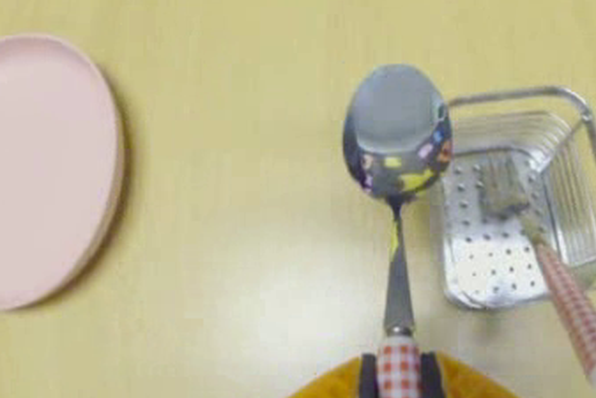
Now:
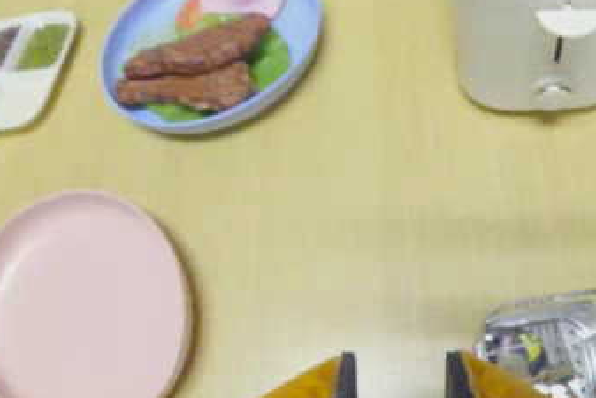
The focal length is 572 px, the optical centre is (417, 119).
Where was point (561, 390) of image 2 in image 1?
[515, 225]
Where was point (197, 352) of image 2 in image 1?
[129, 197]
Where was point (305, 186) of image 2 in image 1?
[245, 20]
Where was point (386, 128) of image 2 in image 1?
out of view
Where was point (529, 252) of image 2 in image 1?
[478, 81]
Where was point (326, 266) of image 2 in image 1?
[265, 96]
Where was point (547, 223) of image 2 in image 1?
[496, 54]
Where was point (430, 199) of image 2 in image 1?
[375, 29]
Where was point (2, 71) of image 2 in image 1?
out of view
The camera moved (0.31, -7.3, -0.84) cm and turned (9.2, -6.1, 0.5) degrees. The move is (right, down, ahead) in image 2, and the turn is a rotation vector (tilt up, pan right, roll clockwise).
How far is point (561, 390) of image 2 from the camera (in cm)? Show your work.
Match in image 1: (515, 225)
Lens distortion: too large to triangulate
Estimated depth ≈ 30.1 cm
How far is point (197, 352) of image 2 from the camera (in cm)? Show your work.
Match in image 1: (129, 197)
Lens distortion: too large to triangulate
Estimated depth ≈ 33.7 cm
